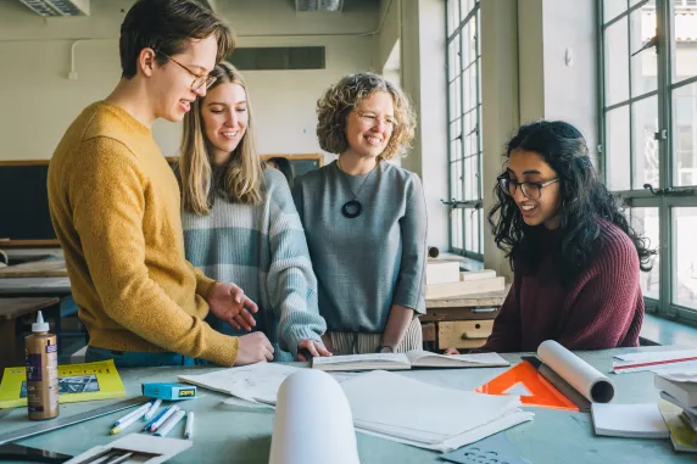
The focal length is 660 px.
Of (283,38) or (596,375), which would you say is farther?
(283,38)

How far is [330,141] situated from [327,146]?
41 millimetres

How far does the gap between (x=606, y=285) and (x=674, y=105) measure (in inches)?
47.8

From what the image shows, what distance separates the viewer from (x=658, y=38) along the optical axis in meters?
2.53

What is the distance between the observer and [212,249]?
1770mm

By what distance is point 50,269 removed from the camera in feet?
14.3

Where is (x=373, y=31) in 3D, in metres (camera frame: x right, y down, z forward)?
(0.31, -2.47, 8.14)

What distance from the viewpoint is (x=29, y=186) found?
7903mm

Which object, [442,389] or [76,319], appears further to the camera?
[76,319]

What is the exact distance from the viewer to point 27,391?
1.16 m

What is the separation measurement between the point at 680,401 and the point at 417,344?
3.94 ft

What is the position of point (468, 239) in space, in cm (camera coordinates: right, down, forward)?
(98, 6, 543)

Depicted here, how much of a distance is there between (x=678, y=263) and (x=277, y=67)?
6.31 meters

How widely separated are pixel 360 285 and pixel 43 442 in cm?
112

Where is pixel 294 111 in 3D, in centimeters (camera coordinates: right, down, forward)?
(-66, -148, 813)

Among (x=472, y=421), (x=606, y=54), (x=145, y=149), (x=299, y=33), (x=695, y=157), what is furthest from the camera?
(x=299, y=33)

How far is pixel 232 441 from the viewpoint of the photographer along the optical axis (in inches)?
40.8

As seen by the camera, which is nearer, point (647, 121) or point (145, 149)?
point (145, 149)

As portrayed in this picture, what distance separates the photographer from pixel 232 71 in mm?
1828

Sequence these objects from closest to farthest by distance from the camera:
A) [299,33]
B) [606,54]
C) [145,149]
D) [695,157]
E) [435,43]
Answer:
[145,149] < [695,157] < [606,54] < [435,43] < [299,33]

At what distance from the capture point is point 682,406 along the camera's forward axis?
1.01 metres

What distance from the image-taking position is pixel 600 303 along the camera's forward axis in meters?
1.62

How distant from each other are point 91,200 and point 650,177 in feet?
7.34
